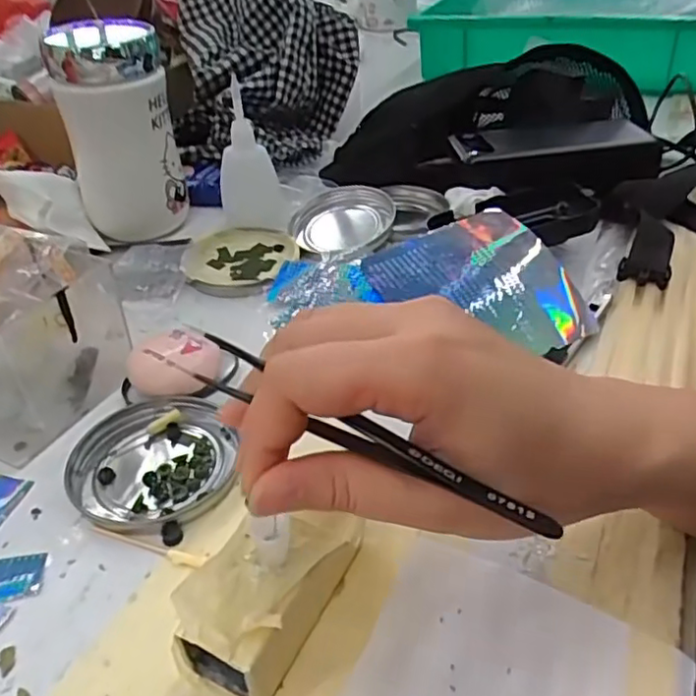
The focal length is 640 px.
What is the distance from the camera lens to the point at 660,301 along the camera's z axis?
0.384 metres

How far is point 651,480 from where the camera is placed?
201 millimetres

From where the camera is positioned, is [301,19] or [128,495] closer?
[128,495]

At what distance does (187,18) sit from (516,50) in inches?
14.69

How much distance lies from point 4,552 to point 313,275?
23.2 centimetres

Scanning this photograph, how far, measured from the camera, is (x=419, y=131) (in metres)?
0.534

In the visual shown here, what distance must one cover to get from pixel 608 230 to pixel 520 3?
81.1 centimetres

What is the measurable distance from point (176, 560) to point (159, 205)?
0.299 metres

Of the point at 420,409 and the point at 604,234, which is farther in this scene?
the point at 604,234

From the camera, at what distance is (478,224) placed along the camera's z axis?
0.423 meters

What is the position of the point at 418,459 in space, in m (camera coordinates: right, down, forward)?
(0.020, 0.032, 0.185)

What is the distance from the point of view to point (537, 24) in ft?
2.270

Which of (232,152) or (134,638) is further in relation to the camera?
(232,152)

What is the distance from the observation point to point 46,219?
0.431 meters

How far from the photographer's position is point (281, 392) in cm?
17.9

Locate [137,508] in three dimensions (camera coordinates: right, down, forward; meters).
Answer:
(-0.095, 0.072, 0.287)

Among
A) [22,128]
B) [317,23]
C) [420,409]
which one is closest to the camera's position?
[420,409]

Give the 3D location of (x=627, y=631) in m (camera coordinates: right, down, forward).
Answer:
(0.101, 0.103, 0.232)

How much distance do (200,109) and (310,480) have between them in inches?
19.20

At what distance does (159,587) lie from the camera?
254mm

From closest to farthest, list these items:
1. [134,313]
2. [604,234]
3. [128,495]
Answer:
[128,495], [134,313], [604,234]

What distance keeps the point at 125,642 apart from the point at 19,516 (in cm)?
8.7

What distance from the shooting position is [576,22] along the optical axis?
671mm
